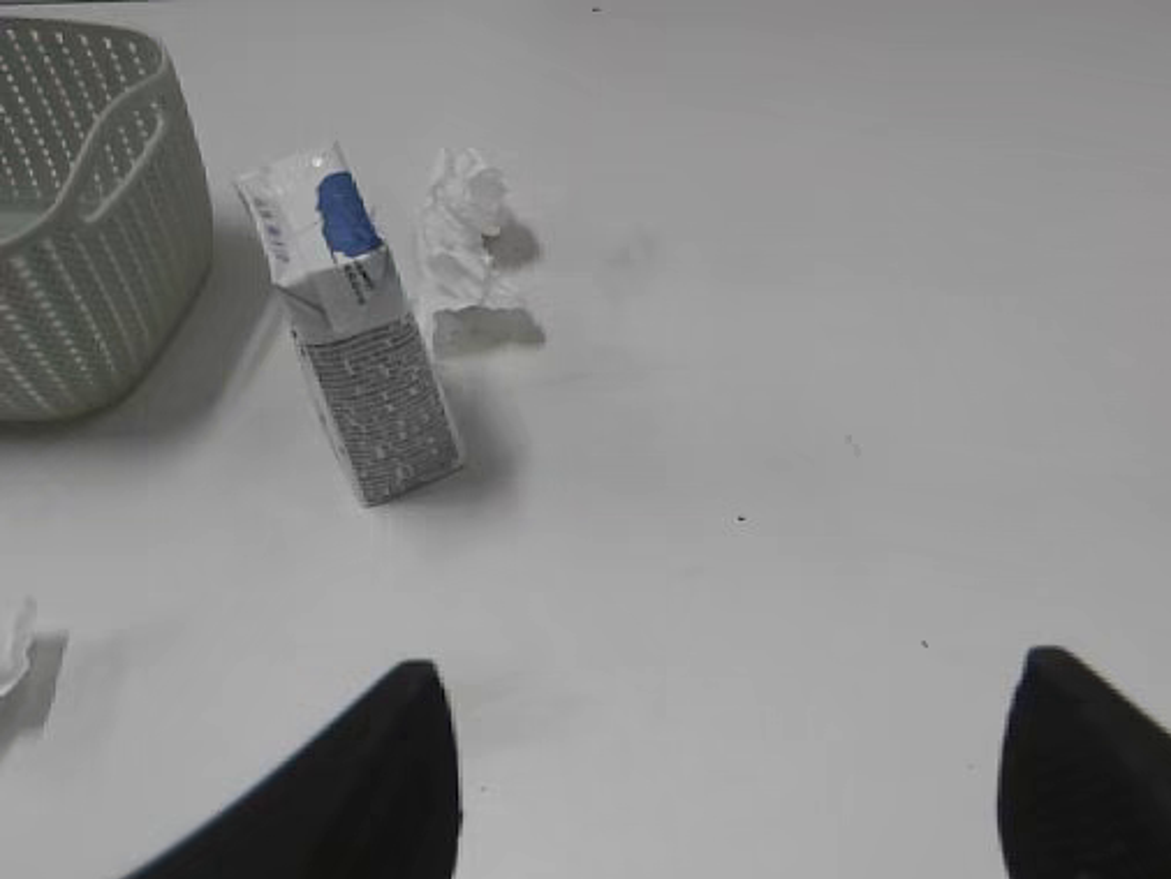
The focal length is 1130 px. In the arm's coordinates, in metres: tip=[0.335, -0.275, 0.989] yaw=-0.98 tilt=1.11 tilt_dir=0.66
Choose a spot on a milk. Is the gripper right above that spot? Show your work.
Milk: pixel (359, 324)
Where the gripper would land: below the picture
Offset right in the picture ~ -0.125 m
Offset up in the picture ~ 0.208 m
Picture right, in the arm's axes = (cos(yaw), sin(yaw)) = (cos(-0.98), sin(-0.98)) = (0.557, -0.830)
Picture up, in the arm's axes = (-sin(yaw), cos(yaw)) = (0.830, 0.557)
Move = offset right * picture right + offset up * picture up = -0.125 * (0.557, -0.830) + 0.208 * (0.830, 0.557) = (0.103, 0.220) m
Goal = tip + move = (0.335, -0.275) + (0.103, 0.220) = (0.438, -0.055) m
Length of the move = sqrt(0.103**2 + 0.220**2) = 0.243 m
Lined up (within 0.02 m)? 0.243 >= 0.02, so no
